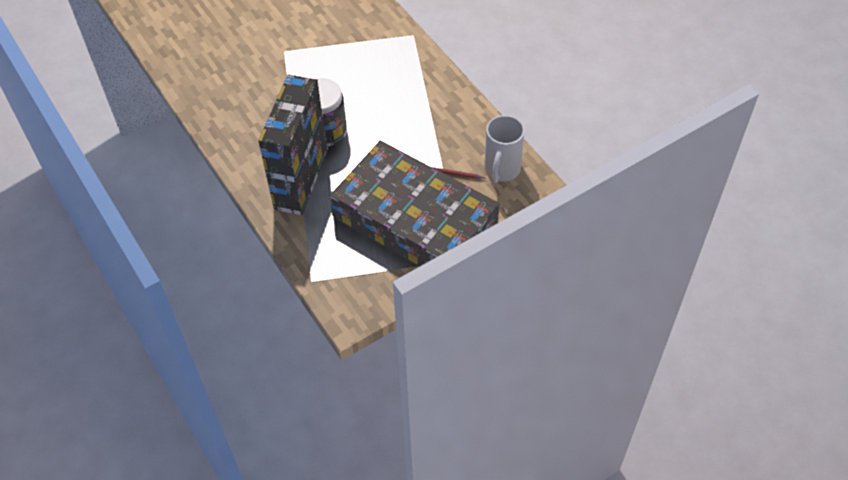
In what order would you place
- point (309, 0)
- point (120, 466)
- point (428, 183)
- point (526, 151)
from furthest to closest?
point (120, 466) → point (309, 0) → point (526, 151) → point (428, 183)

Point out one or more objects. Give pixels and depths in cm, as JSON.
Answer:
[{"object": "box", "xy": [294, 144], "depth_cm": 175.0}]

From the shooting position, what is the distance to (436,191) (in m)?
1.826

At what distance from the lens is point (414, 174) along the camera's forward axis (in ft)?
6.063

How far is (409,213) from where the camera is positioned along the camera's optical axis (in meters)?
1.800

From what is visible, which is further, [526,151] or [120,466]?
[120,466]

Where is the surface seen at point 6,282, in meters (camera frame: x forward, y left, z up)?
(2.701, 1.080, -0.110)

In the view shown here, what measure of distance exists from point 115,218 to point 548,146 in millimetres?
1766

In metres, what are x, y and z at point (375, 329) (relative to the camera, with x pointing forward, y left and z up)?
(1.752, 0.081, -0.150)

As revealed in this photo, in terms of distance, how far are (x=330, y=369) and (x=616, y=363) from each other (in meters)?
0.931

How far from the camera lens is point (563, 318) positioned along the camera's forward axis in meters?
1.518

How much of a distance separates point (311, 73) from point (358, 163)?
0.312 metres

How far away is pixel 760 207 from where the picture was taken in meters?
2.803

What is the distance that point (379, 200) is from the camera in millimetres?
1817

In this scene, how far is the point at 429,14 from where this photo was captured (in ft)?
10.611

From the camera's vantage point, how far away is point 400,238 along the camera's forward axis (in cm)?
178.4

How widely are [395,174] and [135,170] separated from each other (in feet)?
4.257

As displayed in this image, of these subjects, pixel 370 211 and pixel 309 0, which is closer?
pixel 370 211
